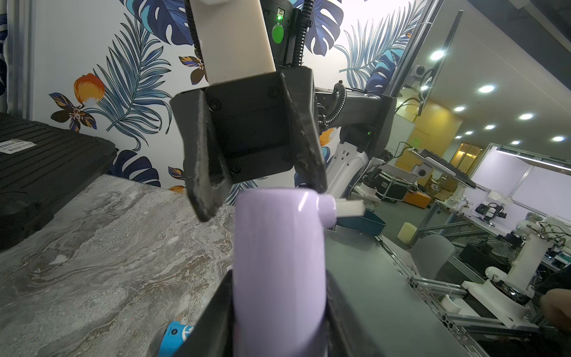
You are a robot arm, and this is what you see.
I need to know: is the spot at pixel (429, 253) over 60 inches from the camera?
[a] No [b] Yes

[a]

I need to know: is the spot at pixel (322, 188) over 9 inches from the camera?
[a] Yes [b] No

[b]

I need to know: is the spot at pixel (223, 115) over 13 inches from the camera?
[a] No [b] Yes

[a]

